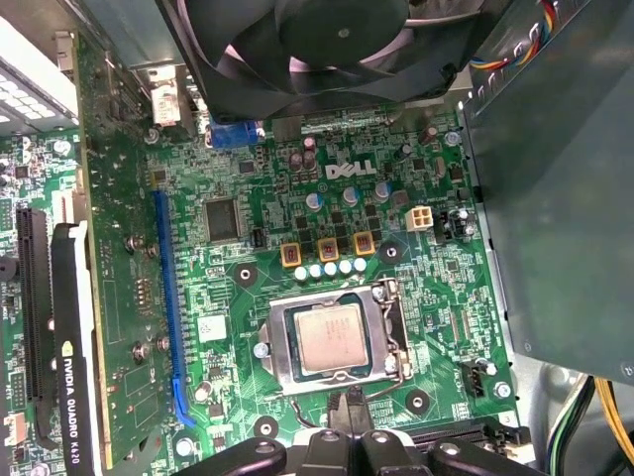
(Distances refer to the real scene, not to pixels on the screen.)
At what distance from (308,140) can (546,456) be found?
19.5 cm

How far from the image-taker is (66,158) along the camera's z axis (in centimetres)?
19.9

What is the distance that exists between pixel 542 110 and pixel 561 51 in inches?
0.89

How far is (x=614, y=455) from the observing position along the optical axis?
0.669ft

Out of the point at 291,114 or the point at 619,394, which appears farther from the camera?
the point at 619,394

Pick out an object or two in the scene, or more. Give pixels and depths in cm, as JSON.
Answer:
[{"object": "metal-framed socket", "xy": [276, 342], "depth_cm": 19.2}, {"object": "large black fan", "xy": [328, 50], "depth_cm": 11.8}, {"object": "cpu", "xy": [330, 336], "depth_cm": 18.8}, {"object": "green motherboard", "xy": [416, 287], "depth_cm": 20.0}, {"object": "graphics card", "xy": [74, 336], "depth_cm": 12.2}, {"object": "grey power supply box", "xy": [555, 198], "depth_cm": 15.8}]

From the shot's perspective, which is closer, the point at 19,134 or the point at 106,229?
the point at 106,229

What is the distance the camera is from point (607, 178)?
0.131 meters

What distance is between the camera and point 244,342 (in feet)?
0.633

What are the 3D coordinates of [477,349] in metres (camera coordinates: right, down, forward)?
(0.082, 0.054, 0.198)

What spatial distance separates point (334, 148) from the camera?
0.682 ft

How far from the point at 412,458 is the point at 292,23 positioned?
0.364 feet

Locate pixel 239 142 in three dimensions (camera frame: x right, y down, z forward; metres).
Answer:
(-0.039, -0.050, 0.196)

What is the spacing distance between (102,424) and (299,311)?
0.095m

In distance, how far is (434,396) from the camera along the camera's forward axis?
0.194 m

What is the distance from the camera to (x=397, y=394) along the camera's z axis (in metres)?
0.193

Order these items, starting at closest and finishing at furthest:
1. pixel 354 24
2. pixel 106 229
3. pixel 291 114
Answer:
pixel 354 24, pixel 106 229, pixel 291 114

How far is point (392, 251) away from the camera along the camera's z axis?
0.202m
